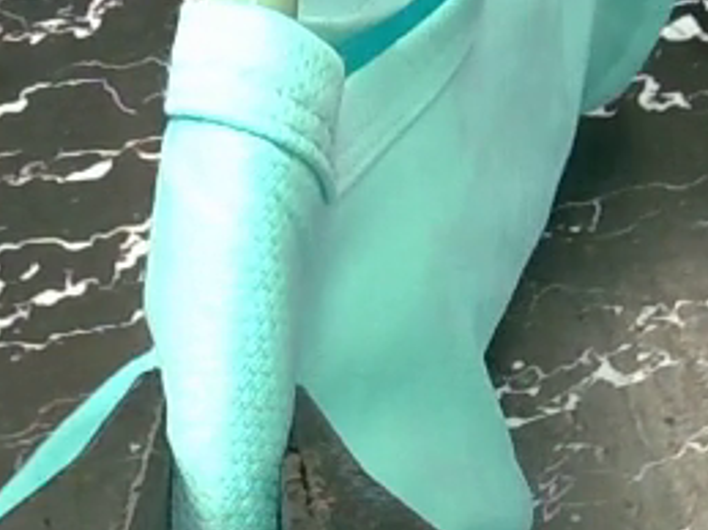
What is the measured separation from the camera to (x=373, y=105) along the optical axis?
0.608 ft

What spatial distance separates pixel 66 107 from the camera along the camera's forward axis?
595mm

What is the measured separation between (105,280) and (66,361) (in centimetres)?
4.7

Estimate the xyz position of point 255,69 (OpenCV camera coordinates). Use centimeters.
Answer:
(-1.1, -2.1, 11.7)

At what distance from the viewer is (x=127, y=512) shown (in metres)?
0.094

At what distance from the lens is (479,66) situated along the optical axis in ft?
0.697

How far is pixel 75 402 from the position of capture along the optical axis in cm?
51.6

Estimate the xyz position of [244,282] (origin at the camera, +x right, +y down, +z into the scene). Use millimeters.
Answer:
(-12, 2, 116)

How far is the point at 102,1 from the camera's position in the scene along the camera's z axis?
0.624 metres

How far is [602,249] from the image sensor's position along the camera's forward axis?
0.511 metres

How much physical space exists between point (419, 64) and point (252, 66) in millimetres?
81

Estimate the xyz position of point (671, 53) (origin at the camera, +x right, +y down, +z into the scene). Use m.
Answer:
(0.156, -0.105, 0.550)

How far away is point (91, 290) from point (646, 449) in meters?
0.276

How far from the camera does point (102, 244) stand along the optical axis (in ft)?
1.812

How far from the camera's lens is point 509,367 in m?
0.494
